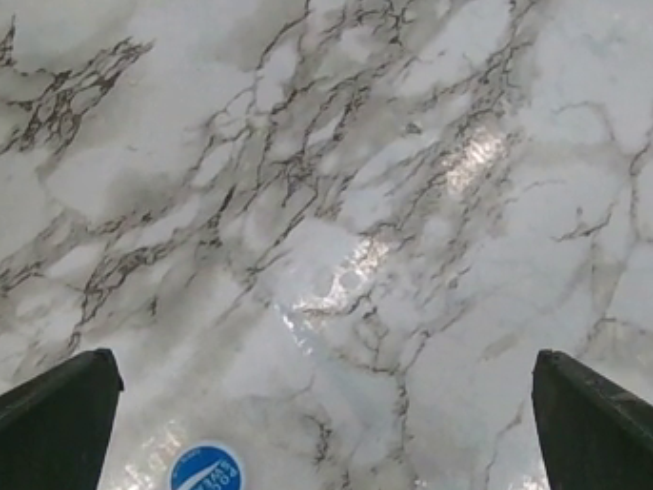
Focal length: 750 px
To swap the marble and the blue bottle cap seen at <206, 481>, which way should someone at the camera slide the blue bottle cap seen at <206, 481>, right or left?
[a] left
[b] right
b
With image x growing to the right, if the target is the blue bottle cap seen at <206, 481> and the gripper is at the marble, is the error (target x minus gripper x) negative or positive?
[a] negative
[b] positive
a
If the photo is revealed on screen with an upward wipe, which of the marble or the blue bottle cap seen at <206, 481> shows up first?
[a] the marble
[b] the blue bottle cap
b
